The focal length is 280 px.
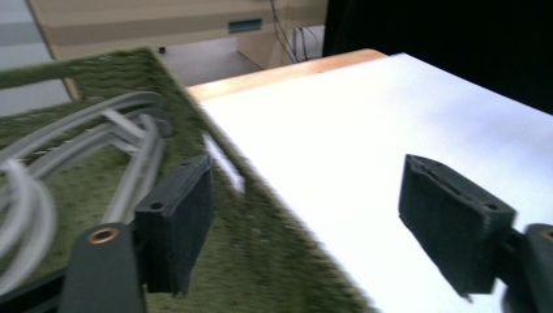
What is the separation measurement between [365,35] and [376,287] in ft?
4.446

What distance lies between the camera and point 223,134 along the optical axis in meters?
0.207

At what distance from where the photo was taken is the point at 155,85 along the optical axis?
13.76 inches

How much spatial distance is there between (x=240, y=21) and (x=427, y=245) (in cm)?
162.2

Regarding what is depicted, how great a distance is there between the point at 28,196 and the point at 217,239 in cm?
15.4

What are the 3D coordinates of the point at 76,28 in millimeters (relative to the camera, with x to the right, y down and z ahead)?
(-810, -519, 1131)

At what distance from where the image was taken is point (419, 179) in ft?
0.290

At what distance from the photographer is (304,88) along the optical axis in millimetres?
532

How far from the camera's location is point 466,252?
7.2cm

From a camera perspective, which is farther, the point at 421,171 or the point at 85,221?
the point at 85,221

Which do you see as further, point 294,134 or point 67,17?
point 67,17

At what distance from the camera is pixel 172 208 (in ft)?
0.225

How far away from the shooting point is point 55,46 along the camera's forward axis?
1.125 meters

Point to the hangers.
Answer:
(85,140)

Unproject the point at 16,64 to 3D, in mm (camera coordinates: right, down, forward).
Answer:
(-981, -347, 1059)

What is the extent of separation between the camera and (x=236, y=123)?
42.7 cm

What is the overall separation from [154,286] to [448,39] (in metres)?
1.241

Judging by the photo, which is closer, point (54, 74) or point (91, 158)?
point (54, 74)
